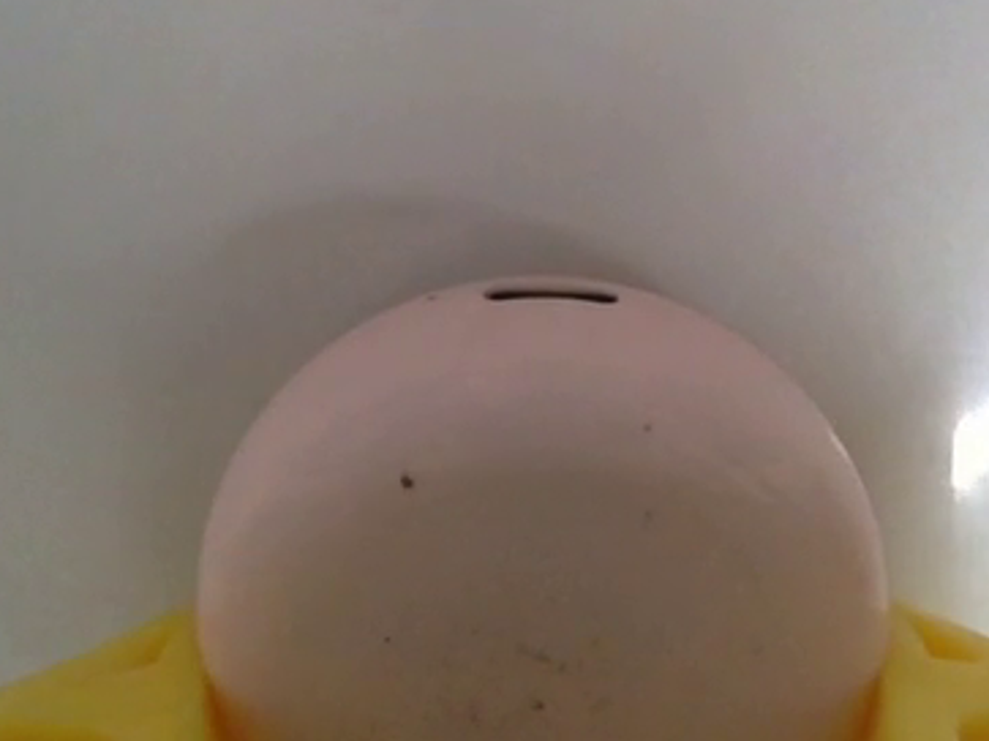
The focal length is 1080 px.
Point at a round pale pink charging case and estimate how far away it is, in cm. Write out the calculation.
Location: (546, 595)
Endpoints: (200, 597), (884, 597)
Size in pixels = 884 - 200 = 684 px
Actual size: about 4.6 cm
Distance from the camera = focal length * actual size / size in pixels = 1080 * 4.6 / 684 = 7.3 cm
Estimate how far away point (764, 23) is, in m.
0.078
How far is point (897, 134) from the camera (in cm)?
8.1
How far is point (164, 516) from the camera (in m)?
0.091
